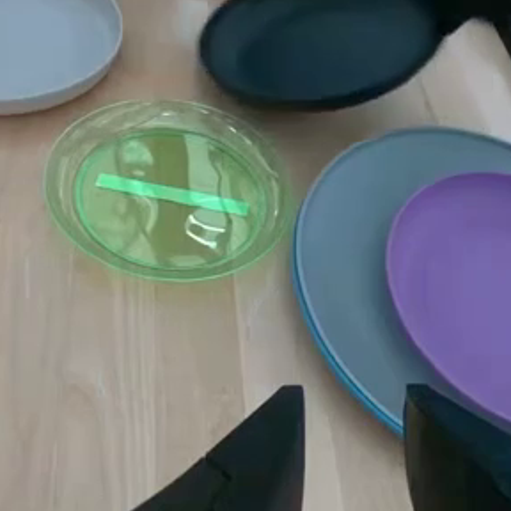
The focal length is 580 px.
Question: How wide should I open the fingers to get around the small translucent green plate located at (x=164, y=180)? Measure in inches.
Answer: 6.1 inches or so.

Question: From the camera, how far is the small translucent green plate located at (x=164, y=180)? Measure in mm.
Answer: Somewhere near 383 millimeters.

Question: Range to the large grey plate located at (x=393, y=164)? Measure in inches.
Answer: The camera is 16.7 inches from the large grey plate located at (x=393, y=164).

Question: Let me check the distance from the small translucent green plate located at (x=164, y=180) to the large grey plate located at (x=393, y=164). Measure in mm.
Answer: Close to 166 millimeters.

